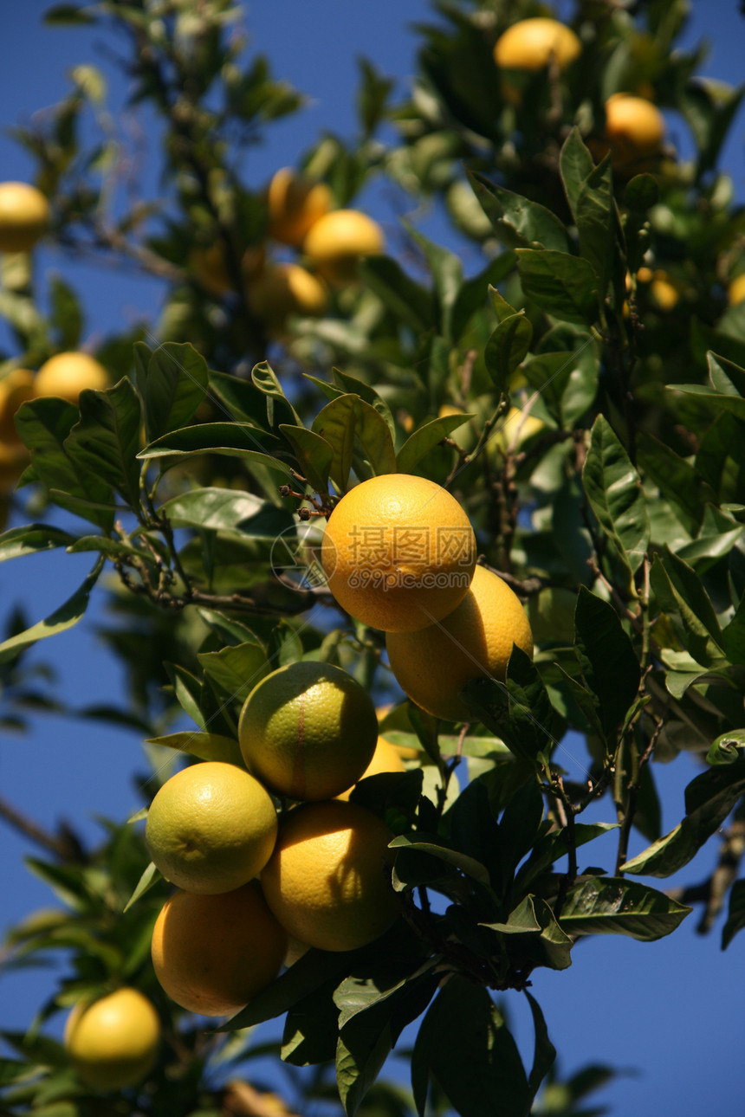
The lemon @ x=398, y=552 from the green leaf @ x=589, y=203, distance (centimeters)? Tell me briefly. A straight line from the lemon @ x=398, y=552 to the green leaf @ x=589, y=203 would be 24 cm long.
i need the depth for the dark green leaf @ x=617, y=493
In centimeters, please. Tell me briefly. The dark green leaf @ x=617, y=493 lies at roughly 68 cm from the camera.
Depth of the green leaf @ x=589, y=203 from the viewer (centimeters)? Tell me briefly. The distance between the lens and the green leaf @ x=589, y=203 is 70 cm.
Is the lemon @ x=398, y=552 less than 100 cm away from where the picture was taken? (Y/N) Y.
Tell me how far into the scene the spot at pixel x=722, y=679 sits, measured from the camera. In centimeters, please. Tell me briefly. Seen from the camera, the spot at pixel x=722, y=679 lies at a depth of 65 cm.
